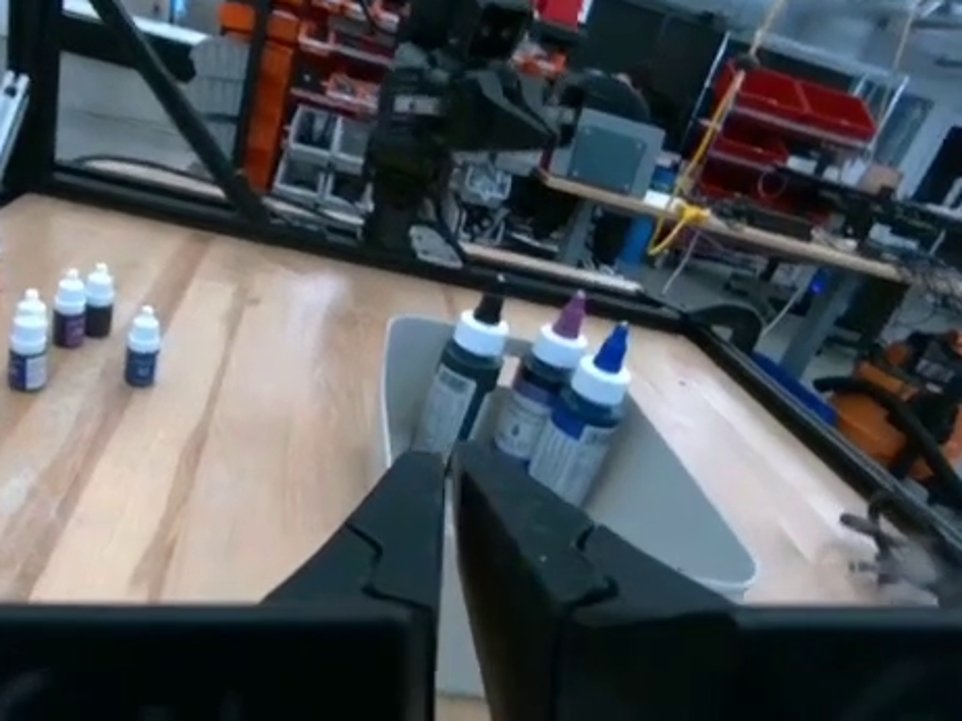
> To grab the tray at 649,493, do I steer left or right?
Right.
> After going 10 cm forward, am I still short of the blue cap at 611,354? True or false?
True.
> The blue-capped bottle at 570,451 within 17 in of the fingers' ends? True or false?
True.
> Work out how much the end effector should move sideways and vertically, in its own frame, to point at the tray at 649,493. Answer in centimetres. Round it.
Right: 12 cm, down: 13 cm.
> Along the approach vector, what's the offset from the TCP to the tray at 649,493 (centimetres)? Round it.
19 cm.
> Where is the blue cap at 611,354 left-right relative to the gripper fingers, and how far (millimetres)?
Right: 105 mm.
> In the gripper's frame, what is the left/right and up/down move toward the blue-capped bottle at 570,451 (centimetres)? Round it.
Right: 9 cm, down: 12 cm.
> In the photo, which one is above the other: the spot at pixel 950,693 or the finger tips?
The finger tips.
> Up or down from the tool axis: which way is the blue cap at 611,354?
Down.
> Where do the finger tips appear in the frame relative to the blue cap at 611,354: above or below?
Below.
